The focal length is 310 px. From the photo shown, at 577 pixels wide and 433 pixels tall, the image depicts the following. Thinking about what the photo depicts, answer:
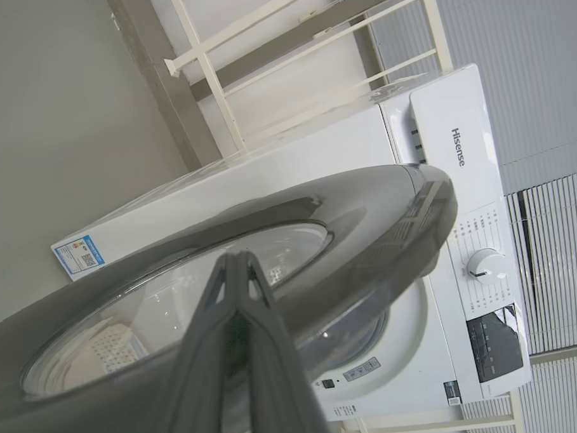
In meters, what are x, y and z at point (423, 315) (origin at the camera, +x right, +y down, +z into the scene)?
(0.215, 0.159, 0.531)

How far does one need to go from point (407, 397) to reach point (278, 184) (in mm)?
483

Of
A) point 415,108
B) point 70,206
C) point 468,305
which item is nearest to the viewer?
point 415,108

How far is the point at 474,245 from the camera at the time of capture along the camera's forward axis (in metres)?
0.473

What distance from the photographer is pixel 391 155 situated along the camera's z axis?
42.7cm

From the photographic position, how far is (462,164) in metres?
0.431

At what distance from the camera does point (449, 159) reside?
1.411 feet

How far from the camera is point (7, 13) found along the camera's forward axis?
22.80 inches

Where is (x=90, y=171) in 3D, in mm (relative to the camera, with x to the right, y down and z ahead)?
(-486, -109, 699)

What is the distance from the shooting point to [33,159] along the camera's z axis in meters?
0.571

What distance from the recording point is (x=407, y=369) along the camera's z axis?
1.903ft

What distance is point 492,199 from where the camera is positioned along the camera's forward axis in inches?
17.56

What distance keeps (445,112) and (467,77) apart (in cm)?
4.6

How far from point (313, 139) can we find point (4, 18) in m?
0.755

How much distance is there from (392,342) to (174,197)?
46.2 cm

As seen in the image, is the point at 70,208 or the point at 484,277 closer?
the point at 484,277

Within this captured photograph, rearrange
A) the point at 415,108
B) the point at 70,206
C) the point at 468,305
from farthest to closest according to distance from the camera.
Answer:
the point at 70,206
the point at 468,305
the point at 415,108

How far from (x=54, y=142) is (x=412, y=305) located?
0.798 meters

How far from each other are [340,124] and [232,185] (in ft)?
0.594

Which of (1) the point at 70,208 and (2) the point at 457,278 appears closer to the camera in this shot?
(2) the point at 457,278

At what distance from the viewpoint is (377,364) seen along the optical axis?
616mm

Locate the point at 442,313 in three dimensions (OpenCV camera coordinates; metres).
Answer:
(0.237, 0.152, 0.519)
